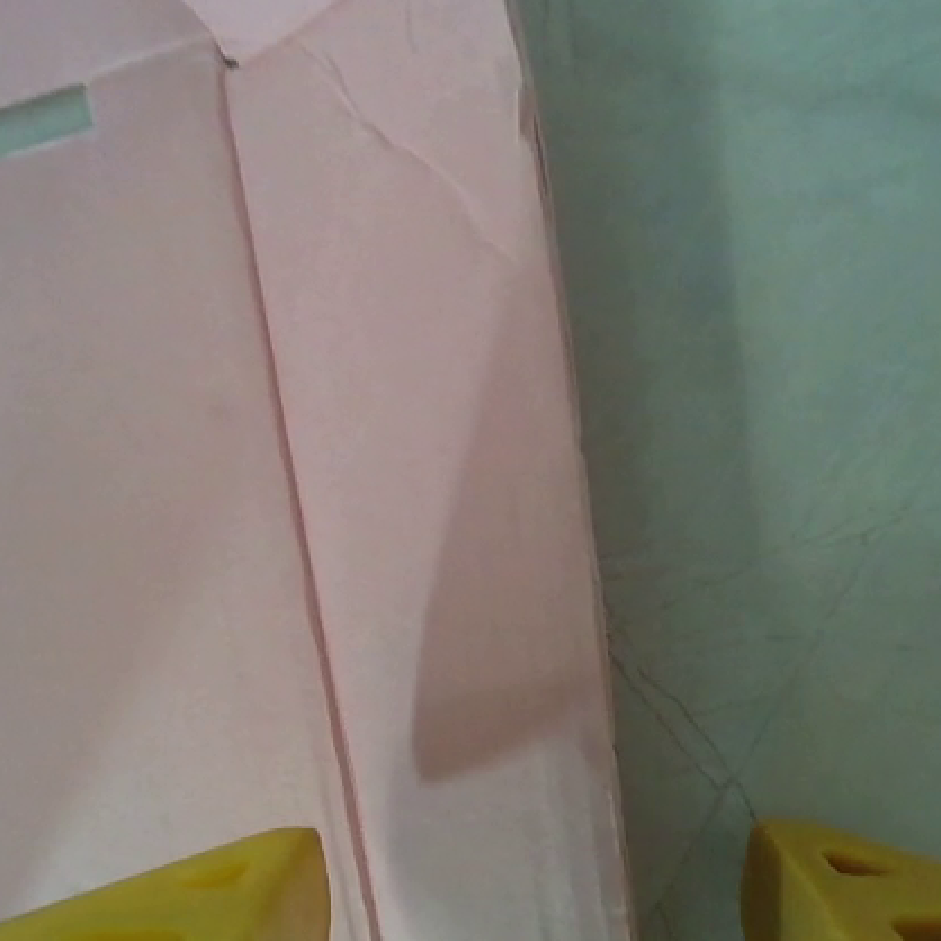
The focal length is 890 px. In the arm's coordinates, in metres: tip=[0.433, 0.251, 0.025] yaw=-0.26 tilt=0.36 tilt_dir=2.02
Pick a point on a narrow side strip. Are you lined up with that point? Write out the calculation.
Narrow side strip: at (464, 566)
Spot straight below the gripper: (548, 839)
Offset right in the picture ≈ -0.008 m
Offset up in the picture ≈ 0.032 m
Picture right, in the arm's axes = (cos(yaw), sin(yaw)) = (cos(-0.26), sin(-0.26)) = (0.966, -0.257)
Picture up, in the arm's axes = (-sin(yaw), cos(yaw)) = (0.257, 0.966)
Move = offset right * picture right + offset up * picture up = -0.008 * (0.966, -0.257) + 0.032 * (0.257, 0.966) = (0.000, 0.033) m
Target = tip + move = (0.433, 0.251) + (0.000, 0.033) = (0.433, 0.284) m
Distance to move = sqrt(0.000^2 + 0.033^2) = 0.033 m
Lined up (within 0.02 m)? 0.033 >= 0.02, so no
